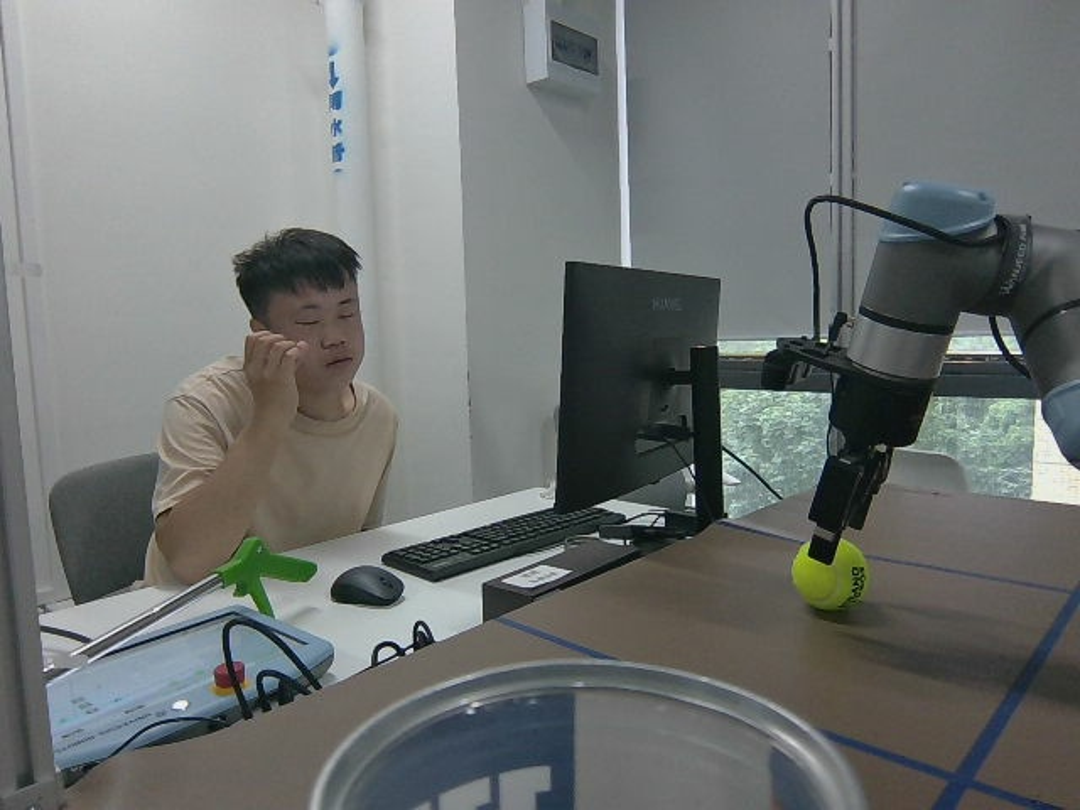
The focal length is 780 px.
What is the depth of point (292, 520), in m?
1.374
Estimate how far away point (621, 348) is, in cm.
105.4
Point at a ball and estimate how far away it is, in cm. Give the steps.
Pixel: (834, 586)
Edges: (792, 574), (868, 574)
Size in pixels = 868 - 792 = 76 px
Physical size: about 6.7 cm
Distance from the camera = focal length * physical size / size in pixels = 780 * 6.7 / 76 = 68.8 cm
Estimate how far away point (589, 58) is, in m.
2.633
